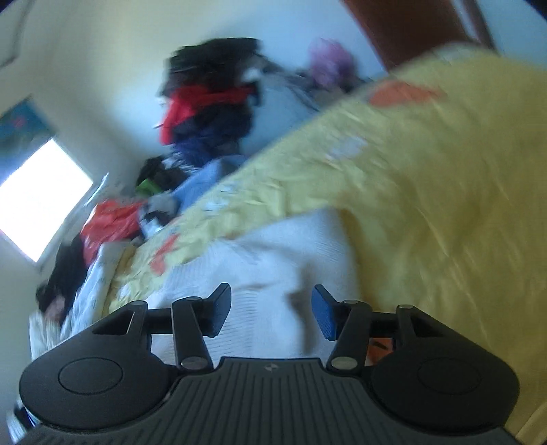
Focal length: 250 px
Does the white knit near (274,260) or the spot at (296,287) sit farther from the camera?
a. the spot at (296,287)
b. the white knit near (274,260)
b
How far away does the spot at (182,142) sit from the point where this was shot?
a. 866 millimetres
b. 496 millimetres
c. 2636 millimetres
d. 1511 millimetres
d
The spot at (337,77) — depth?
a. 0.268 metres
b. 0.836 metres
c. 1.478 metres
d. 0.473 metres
c
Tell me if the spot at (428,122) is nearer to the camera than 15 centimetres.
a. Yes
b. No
b
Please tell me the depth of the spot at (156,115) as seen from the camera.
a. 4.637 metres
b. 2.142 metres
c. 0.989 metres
b
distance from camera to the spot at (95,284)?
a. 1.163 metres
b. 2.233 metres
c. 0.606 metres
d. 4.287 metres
c
